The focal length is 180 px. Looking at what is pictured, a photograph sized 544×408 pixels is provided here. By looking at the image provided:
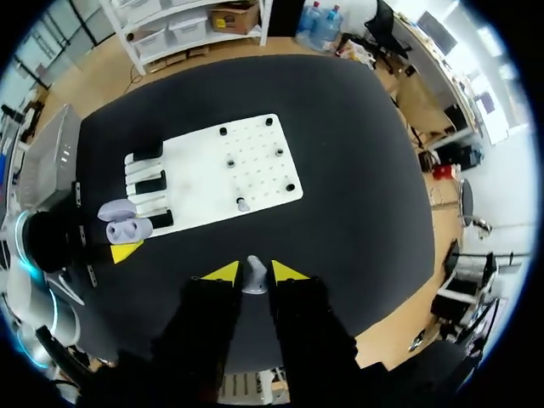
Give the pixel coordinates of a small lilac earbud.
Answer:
[253,275]

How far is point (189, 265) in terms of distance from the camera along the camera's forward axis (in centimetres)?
25.9

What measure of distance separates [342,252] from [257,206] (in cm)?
16.9

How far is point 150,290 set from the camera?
0.243 metres

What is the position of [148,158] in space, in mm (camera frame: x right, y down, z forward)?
(-188, -66, 252)

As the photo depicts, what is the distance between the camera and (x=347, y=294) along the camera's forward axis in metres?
0.274

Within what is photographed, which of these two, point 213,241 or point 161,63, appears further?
point 161,63

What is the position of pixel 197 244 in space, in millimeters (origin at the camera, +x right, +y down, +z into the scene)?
(-100, 73, 265)

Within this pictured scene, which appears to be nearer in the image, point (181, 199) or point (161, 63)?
point (181, 199)

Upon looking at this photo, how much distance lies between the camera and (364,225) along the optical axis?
11.51 inches

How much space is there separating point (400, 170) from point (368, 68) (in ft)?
1.082

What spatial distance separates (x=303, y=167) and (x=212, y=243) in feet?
0.634

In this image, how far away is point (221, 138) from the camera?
283mm

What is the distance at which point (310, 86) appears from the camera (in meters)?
0.321

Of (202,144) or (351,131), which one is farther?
(351,131)

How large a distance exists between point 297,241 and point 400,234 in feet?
0.805

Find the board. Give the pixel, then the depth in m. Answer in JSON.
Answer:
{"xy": [256, 153], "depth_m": 0.285}

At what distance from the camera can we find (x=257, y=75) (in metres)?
0.314

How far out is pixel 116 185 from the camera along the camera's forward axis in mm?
262
